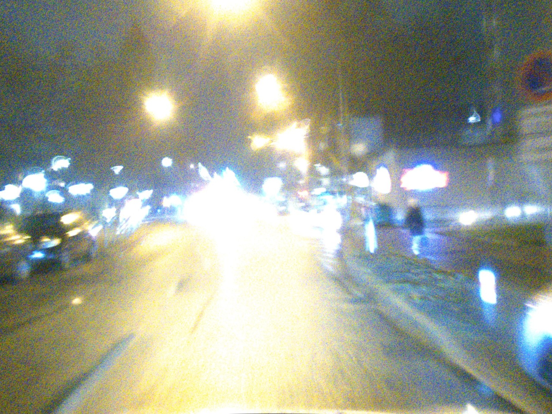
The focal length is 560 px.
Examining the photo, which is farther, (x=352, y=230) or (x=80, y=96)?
(x=80, y=96)

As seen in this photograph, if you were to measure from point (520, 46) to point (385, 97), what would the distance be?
1269 inches

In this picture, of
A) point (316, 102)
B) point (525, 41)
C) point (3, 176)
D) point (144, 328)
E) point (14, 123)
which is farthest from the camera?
point (14, 123)

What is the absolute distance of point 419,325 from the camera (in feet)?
23.4

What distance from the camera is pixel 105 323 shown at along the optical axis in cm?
704

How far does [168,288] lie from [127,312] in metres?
2.25

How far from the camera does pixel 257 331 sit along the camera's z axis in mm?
6952

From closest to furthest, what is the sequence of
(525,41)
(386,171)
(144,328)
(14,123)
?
(525,41)
(144,328)
(386,171)
(14,123)

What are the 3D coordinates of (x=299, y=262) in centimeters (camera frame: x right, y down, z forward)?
(63, 140, 1463)

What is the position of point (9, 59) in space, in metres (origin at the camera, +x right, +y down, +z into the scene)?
(-7.19, -3.79, 14.98)

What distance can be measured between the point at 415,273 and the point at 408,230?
5041 mm

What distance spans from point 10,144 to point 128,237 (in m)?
31.4

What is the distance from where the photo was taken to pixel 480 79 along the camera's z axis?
22.0 ft

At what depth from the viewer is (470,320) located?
656cm

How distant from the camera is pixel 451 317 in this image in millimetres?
6811

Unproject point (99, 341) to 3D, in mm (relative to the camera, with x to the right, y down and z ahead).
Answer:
(-1968, 1434, 6227)

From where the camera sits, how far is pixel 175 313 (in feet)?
25.8

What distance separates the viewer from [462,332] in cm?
628

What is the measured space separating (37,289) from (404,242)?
9984 mm

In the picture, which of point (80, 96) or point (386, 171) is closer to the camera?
point (386, 171)

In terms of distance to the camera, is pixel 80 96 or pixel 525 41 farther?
pixel 80 96

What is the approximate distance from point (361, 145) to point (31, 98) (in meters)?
40.6

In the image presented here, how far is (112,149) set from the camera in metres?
56.2
